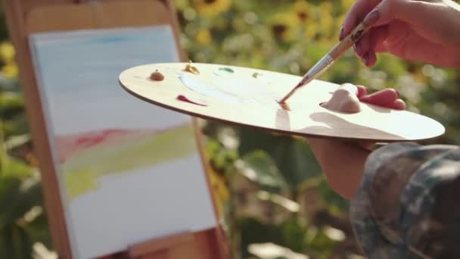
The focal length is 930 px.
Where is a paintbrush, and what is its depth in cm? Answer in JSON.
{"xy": [327, 60], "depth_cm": 107.9}
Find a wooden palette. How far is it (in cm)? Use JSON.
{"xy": [262, 104], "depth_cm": 103.5}
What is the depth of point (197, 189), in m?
1.455
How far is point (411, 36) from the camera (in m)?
1.189
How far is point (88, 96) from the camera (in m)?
1.390
